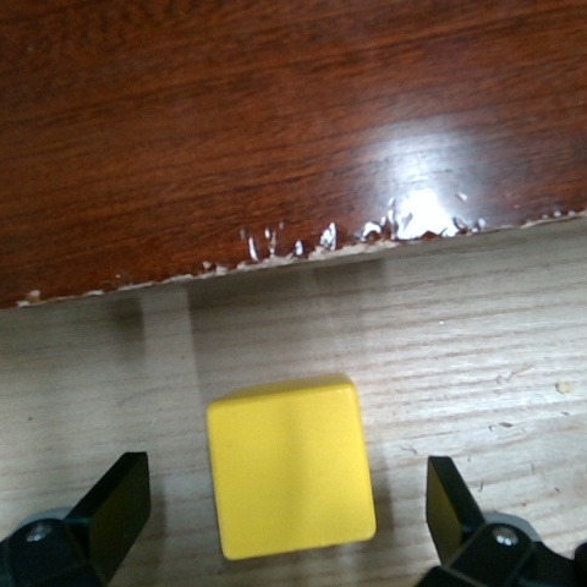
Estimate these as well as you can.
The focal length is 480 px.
Depth of the yellow block at pixel 291,465 from the viewer?

Relative to the camera, the yellow block at pixel 291,465 sits at a depth of 15 cm.

